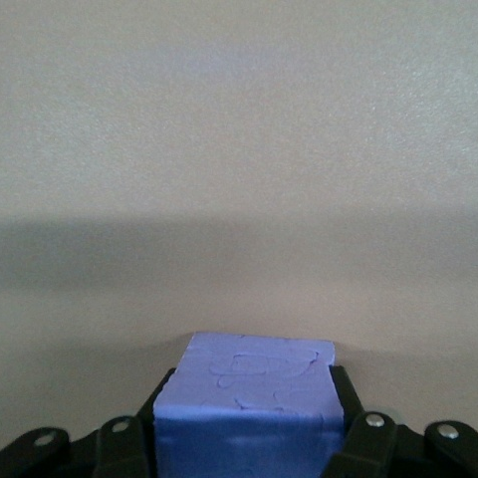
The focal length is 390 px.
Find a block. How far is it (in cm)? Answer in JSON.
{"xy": [248, 407], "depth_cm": 11.3}
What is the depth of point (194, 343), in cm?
15.4
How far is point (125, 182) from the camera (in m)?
0.15
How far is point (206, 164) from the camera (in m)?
0.15
